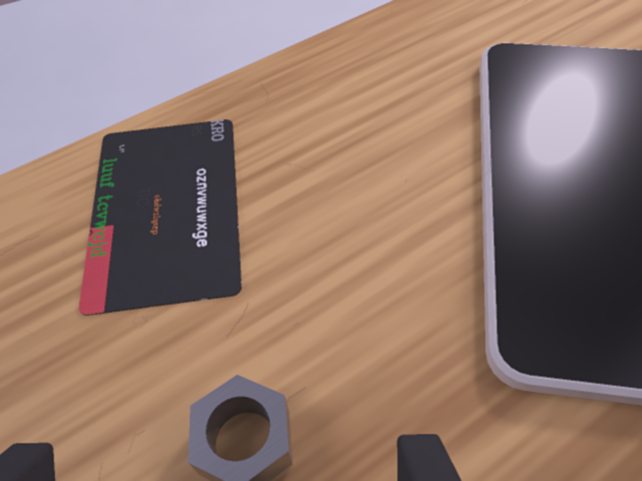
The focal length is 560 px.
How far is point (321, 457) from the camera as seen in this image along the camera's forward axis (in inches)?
6.09

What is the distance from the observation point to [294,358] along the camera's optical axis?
17.2 cm

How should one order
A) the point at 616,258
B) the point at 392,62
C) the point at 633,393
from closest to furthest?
the point at 633,393, the point at 616,258, the point at 392,62

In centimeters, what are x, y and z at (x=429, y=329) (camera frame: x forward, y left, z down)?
(17.6, -3.4, 2.8)

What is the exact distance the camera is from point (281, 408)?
0.149m

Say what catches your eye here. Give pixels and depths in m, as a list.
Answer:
- card (164,219): 0.205 m
- phone (563,218): 0.188 m
- nut (228,408): 0.156 m

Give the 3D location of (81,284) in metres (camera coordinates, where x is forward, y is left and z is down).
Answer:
(0.191, 0.082, 0.015)

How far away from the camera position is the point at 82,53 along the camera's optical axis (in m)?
0.268

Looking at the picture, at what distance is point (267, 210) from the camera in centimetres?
20.6

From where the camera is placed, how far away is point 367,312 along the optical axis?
0.180 meters

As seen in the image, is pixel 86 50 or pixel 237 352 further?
pixel 86 50

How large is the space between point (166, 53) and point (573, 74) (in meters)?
0.182

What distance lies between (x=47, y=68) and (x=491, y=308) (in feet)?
0.741

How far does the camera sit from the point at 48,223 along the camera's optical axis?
0.207 m

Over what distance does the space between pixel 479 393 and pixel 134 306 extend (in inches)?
4.42

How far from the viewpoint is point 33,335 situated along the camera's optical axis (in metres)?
0.180

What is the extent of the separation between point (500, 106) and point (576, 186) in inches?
1.83

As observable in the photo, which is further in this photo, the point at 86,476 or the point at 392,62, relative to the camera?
the point at 392,62
